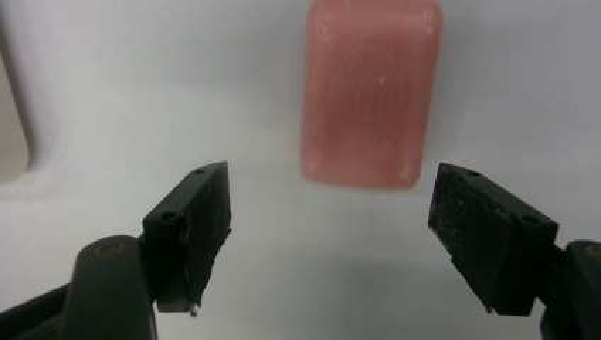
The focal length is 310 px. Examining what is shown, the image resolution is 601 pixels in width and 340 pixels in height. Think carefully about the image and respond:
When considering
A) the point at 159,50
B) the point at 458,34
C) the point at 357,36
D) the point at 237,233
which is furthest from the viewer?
the point at 237,233

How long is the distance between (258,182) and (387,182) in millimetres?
73

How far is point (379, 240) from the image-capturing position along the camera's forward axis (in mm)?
170

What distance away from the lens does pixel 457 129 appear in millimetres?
149

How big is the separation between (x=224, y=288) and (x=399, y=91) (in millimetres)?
154

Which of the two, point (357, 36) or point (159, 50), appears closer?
point (357, 36)

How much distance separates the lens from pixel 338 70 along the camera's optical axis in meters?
0.12

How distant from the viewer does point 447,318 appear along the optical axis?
176 mm

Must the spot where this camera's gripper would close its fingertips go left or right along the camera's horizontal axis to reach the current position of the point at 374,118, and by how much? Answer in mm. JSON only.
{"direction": "right", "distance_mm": 21}

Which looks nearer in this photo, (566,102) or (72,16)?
(566,102)

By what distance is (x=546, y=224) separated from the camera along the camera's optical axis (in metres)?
0.07

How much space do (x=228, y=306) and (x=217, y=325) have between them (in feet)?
0.06

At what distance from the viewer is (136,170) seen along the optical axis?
18.1 cm

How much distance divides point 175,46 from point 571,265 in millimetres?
175

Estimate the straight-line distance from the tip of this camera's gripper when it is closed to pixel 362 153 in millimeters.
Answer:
27

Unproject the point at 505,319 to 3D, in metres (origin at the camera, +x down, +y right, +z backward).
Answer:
(0.084, 0.114, -0.170)

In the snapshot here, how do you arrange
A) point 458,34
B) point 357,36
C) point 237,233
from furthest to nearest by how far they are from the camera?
point 237,233 > point 458,34 > point 357,36

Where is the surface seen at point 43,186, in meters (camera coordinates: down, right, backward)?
(0.011, -0.162, -0.193)

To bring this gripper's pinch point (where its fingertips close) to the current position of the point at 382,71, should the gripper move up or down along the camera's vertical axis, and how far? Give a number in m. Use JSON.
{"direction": "up", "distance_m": 0.044}

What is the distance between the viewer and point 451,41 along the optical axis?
14.0cm

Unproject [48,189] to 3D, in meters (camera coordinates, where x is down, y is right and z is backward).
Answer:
(0.012, -0.159, -0.193)

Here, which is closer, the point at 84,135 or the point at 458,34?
the point at 458,34

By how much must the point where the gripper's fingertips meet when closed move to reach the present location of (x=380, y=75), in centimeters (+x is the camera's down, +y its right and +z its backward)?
(-4.3, 2.2, -0.7)

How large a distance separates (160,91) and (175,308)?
128 millimetres

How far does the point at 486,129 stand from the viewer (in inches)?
5.81

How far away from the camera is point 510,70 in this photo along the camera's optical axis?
0.14 meters

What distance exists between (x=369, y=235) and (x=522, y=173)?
81mm
